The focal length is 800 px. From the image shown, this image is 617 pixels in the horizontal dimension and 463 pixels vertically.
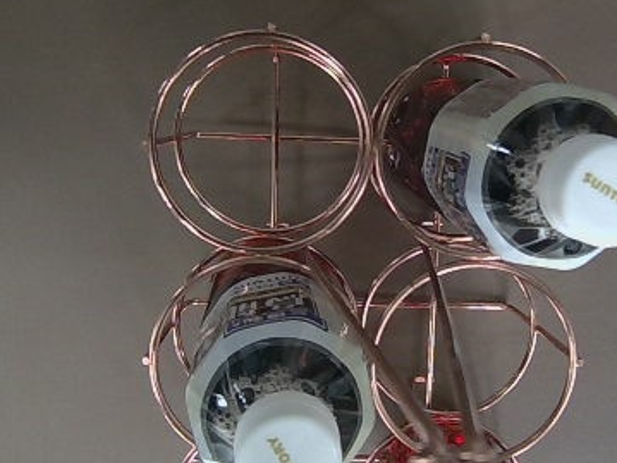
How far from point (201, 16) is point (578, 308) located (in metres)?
0.258

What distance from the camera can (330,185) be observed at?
1.431 feet

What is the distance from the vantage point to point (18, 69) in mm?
448

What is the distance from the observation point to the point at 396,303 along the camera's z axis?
1.426ft

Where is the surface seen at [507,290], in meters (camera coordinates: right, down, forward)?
(0.110, 0.032, 0.433)

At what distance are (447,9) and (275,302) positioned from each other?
0.208m

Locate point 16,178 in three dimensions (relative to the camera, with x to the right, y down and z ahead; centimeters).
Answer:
(-15.9, -2.9, 45.6)

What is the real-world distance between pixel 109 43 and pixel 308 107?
0.112 meters

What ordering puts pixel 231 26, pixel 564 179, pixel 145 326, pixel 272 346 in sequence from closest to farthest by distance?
pixel 564 179
pixel 272 346
pixel 231 26
pixel 145 326

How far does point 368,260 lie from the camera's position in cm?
43.9

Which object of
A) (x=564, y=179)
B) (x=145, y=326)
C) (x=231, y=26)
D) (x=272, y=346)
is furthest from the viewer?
(x=145, y=326)

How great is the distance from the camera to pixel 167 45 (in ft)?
1.432

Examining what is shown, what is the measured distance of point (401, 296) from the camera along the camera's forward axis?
434 mm

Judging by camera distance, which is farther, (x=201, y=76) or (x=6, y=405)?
(x=6, y=405)

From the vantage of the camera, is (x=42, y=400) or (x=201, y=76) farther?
(x=42, y=400)

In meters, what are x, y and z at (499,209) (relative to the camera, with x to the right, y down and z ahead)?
(0.060, -0.007, 0.246)

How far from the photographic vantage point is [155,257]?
453 mm

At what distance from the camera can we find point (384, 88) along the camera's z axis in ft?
1.397

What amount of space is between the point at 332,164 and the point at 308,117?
0.092 feet

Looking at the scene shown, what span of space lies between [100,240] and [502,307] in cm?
22.5

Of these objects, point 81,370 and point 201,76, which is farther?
point 81,370

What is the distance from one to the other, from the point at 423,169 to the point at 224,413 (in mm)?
128

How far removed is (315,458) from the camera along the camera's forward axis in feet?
0.728
